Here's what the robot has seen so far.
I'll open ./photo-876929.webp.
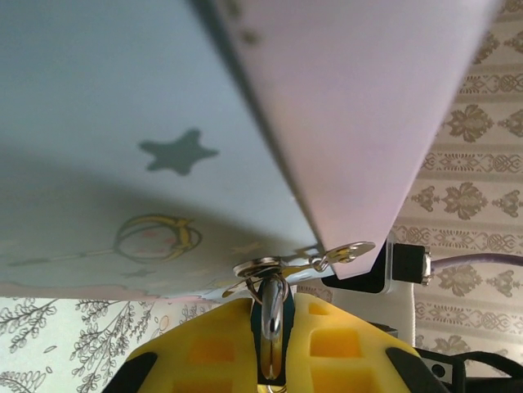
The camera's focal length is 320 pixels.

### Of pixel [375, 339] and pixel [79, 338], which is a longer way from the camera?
Pixel [79, 338].

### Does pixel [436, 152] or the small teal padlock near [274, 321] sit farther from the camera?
Pixel [436, 152].

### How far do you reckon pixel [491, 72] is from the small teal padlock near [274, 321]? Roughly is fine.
686 mm.

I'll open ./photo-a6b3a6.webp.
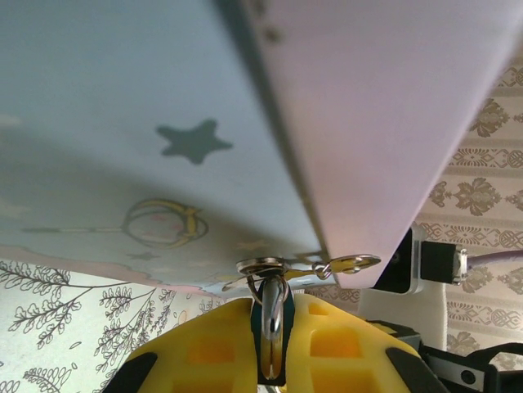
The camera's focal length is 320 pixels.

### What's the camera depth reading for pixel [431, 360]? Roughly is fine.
161 mm.

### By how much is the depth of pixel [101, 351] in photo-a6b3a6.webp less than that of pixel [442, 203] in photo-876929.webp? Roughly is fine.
457 mm.

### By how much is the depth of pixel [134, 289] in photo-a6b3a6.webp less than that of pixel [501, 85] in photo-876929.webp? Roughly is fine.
413 mm.

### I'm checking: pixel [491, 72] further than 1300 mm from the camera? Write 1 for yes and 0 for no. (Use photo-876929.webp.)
0

